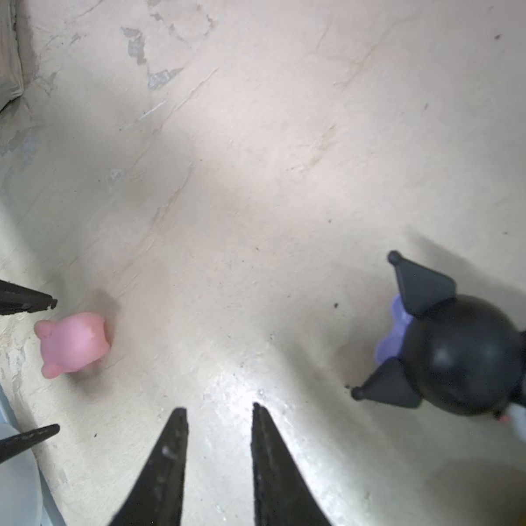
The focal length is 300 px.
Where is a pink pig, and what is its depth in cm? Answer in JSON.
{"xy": [73, 342], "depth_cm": 17.5}
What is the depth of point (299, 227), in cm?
14.9
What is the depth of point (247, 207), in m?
0.162
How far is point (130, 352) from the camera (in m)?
0.183
